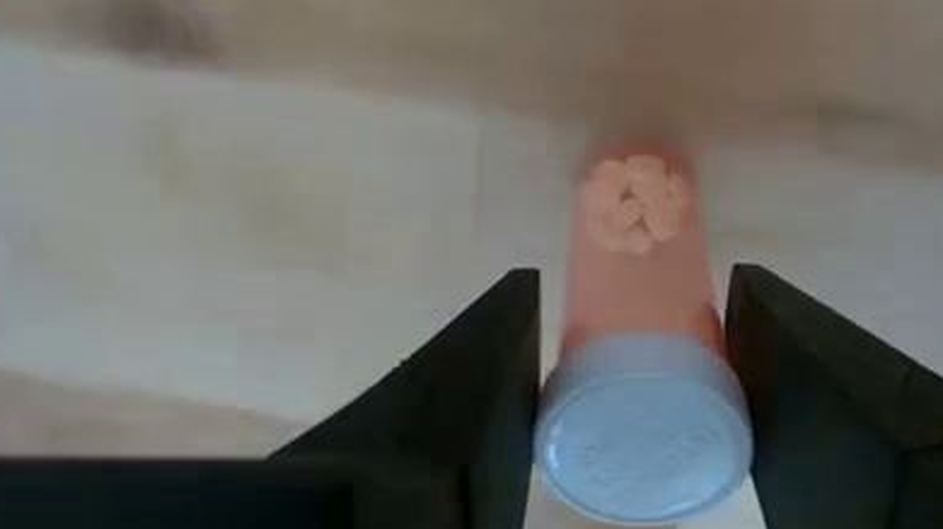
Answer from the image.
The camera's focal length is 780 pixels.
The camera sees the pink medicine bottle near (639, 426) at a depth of 8.6 cm.
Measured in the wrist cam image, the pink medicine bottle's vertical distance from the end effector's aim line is 0.1 cm down.
